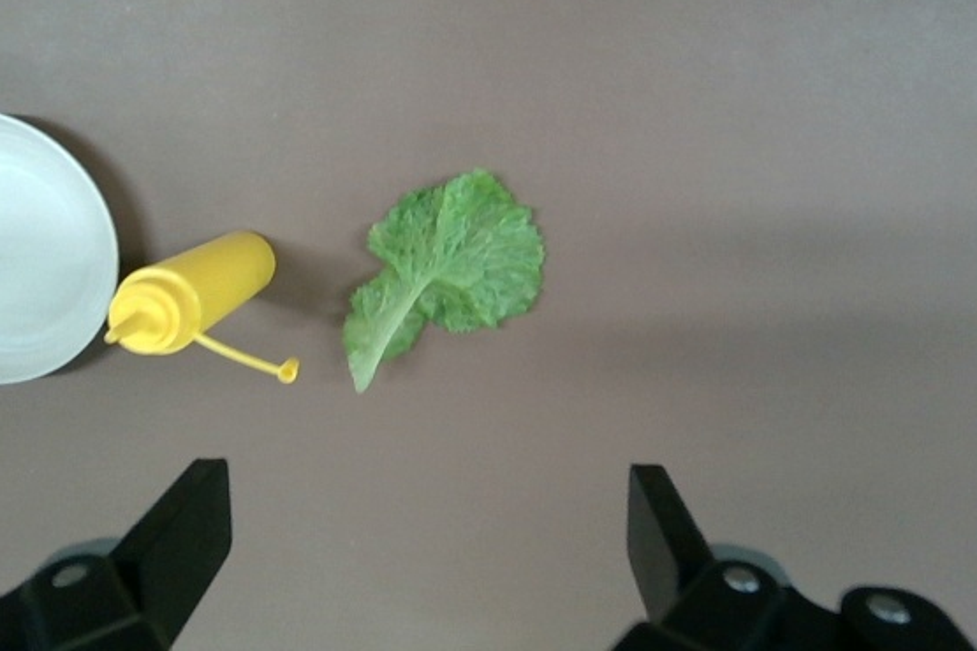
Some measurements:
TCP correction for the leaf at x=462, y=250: Right: 0.1 centimetres, then up: 1.0 centimetres
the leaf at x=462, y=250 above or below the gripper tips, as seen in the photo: Above
